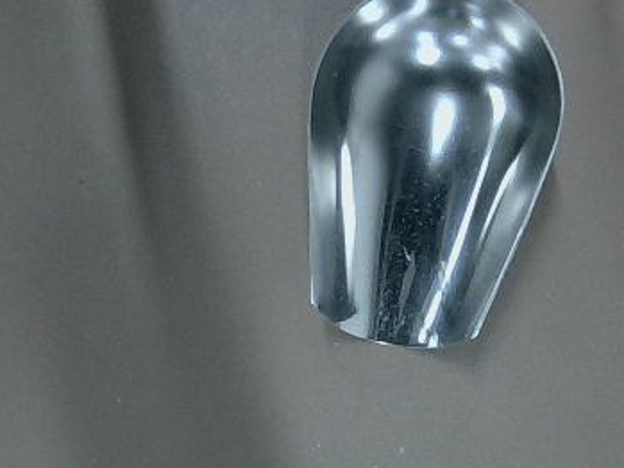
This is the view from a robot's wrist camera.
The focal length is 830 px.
How far is the shiny metal scoop @ x=437, y=188 from where the picture was taken?
Answer:
330 mm
Tell me how far into the scene the surface at x=272, y=213 sits, measured from the camera.
Answer:
359 mm
Please compute the straight-line distance between the surface at x=111, y=168 and the surface at x=81, y=281.
Answer:
51 mm
